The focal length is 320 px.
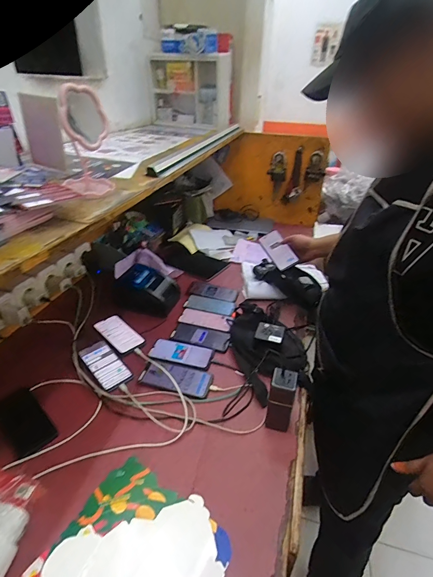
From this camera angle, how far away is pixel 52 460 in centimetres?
59.4

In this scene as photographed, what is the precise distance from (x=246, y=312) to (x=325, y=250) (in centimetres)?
32.7

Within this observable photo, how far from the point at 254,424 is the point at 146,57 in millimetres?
1574

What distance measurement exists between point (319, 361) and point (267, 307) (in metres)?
0.28

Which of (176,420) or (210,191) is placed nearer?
(176,420)

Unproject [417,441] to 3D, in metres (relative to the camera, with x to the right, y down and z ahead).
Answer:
(0.444, 0.338, 0.714)

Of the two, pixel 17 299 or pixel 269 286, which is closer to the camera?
pixel 17 299

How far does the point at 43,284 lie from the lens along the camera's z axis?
3.068 feet

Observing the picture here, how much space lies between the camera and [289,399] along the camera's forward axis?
2.093 feet

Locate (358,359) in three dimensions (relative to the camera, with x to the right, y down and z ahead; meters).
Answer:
(0.324, 0.162, 0.738)

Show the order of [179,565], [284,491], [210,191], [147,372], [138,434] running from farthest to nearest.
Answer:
[210,191]
[147,372]
[138,434]
[284,491]
[179,565]

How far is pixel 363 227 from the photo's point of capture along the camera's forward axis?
0.65 m

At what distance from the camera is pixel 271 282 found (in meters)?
1.13

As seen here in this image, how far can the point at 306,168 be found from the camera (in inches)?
63.57

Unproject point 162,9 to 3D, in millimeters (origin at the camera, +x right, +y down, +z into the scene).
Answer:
(-251, -1305, 1508)

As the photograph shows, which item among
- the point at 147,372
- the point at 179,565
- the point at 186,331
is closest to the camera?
the point at 179,565

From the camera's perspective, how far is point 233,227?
1.61 m

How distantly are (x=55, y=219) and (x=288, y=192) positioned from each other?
1343 mm

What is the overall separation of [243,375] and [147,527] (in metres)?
0.38

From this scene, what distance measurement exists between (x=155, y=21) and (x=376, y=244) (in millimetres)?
1520

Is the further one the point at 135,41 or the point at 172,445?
the point at 135,41

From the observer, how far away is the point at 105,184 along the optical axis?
0.69m

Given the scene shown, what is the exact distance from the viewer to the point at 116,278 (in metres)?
1.12
